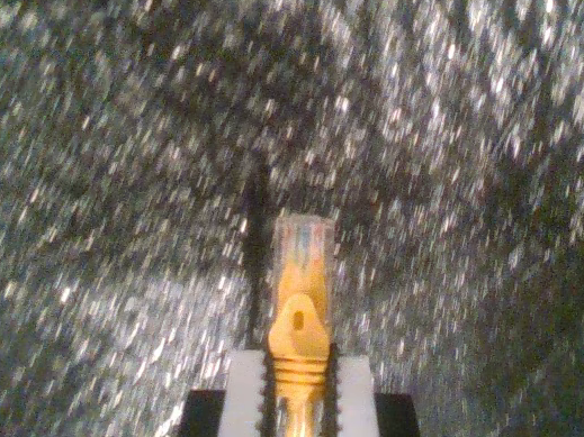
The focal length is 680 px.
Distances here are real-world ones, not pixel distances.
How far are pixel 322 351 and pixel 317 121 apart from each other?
0.238ft

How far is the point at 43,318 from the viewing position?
18.9 cm

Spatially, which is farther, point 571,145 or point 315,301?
point 571,145

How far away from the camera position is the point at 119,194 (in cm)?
18.0

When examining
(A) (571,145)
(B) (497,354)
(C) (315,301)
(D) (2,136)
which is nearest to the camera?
(C) (315,301)

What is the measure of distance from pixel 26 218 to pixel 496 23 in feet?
0.428

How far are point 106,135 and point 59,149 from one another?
12 millimetres

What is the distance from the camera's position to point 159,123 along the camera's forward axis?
17.4cm

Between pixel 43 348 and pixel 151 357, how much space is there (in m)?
0.029

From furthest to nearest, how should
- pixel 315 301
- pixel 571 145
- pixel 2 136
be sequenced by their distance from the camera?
1. pixel 571 145
2. pixel 2 136
3. pixel 315 301

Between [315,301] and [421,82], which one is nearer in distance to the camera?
[315,301]

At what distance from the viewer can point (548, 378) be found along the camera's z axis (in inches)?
8.95

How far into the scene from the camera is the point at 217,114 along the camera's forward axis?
175 millimetres

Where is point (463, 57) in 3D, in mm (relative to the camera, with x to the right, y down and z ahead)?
(45, -42, 179)

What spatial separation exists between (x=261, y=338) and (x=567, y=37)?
0.390ft

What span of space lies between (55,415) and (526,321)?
0.477ft

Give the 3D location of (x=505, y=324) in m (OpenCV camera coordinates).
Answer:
(0.068, 0.033, 0.216)

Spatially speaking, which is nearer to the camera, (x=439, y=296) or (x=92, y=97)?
(x=92, y=97)

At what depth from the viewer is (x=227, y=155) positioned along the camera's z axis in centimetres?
18.0

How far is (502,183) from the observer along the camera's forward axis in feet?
0.646

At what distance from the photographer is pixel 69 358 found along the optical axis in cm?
19.5

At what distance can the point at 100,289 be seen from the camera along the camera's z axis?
0.619ft

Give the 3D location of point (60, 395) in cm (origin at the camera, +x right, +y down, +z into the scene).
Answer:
(-6.6, 5.1, 19.8)
